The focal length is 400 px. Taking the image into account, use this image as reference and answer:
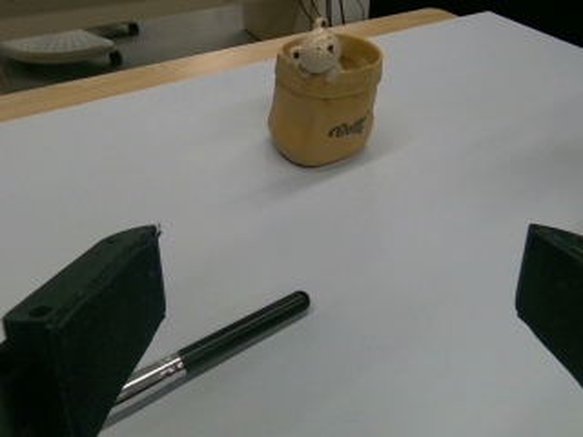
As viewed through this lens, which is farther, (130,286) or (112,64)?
(112,64)

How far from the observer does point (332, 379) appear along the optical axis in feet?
0.641

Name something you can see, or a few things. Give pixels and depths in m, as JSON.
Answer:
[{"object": "pot", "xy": [325, 110], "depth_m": 0.277}]

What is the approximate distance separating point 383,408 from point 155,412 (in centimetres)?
10.6

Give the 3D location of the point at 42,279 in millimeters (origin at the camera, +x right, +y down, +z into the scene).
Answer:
(-145, 35, 232)

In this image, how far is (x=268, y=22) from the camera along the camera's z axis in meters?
1.914

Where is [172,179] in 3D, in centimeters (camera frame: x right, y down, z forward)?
(-8.9, -2.9, 29.9)

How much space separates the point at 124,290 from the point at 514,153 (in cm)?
35.4

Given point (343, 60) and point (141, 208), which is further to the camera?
point (343, 60)

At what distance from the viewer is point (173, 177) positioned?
0.300 metres

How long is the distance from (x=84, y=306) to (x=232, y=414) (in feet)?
0.465

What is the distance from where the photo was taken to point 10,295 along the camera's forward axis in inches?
8.78

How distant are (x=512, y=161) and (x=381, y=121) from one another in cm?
11.8

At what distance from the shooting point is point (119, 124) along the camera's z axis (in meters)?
0.349

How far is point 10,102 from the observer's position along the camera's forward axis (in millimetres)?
402

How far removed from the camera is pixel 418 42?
506 millimetres

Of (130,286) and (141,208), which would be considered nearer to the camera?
(130,286)

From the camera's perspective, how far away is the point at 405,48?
1.614ft
